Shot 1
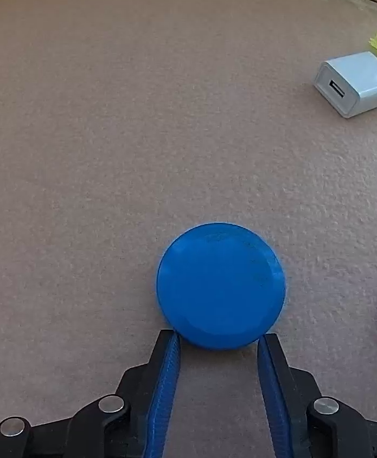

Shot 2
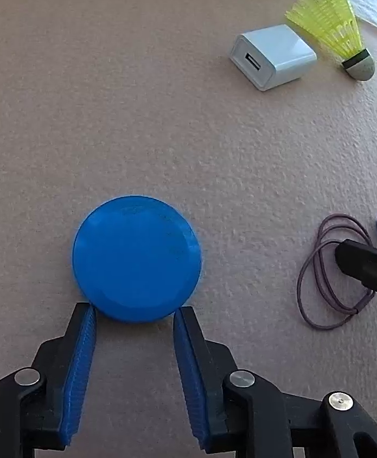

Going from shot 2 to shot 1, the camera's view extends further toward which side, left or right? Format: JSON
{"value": "left"}

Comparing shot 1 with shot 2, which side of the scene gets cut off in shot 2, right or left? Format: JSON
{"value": "left"}

